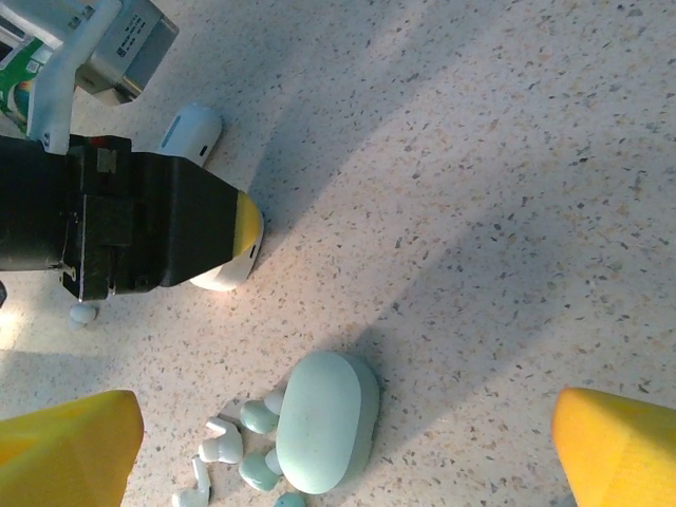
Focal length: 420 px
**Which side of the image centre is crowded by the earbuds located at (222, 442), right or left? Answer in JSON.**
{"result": "left"}

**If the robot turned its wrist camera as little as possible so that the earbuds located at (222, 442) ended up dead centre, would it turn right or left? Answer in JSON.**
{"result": "left"}

